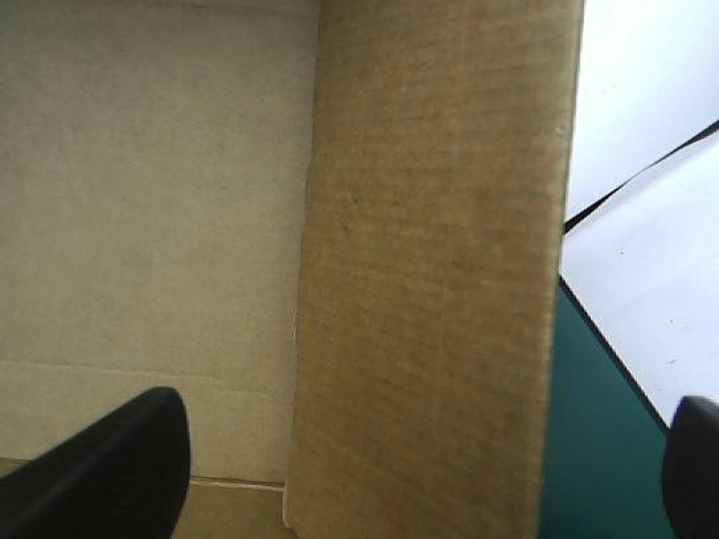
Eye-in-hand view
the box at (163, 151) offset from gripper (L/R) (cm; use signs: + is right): -9.8
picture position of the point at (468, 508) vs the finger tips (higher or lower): lower
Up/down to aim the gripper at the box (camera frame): up
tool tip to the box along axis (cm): 14.0
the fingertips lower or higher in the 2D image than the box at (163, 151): lower
